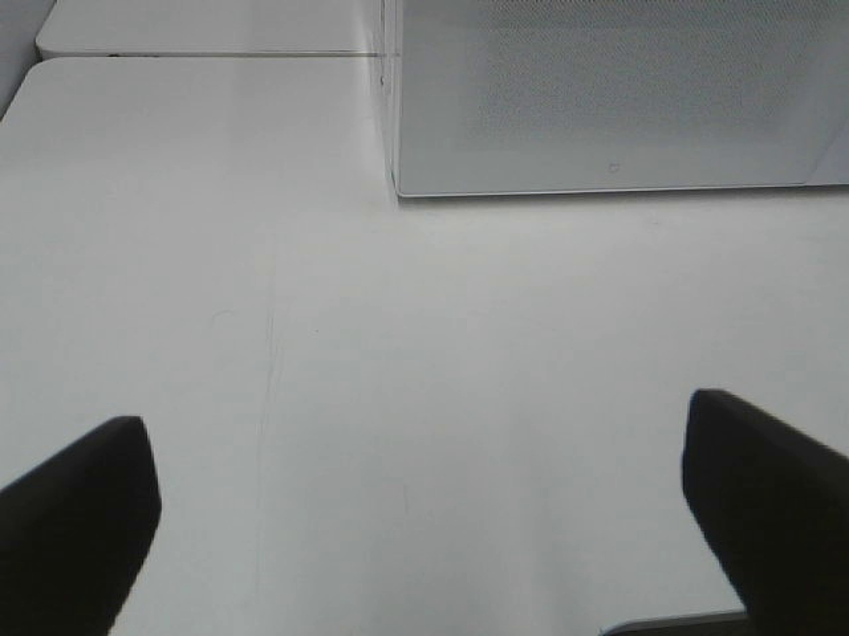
Pointing the fingers straight at the microwave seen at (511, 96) calls for a shift of 0.068 m to the right and 0.036 m up.
The approach depth from the fingertips to the microwave is about 0.375 m.
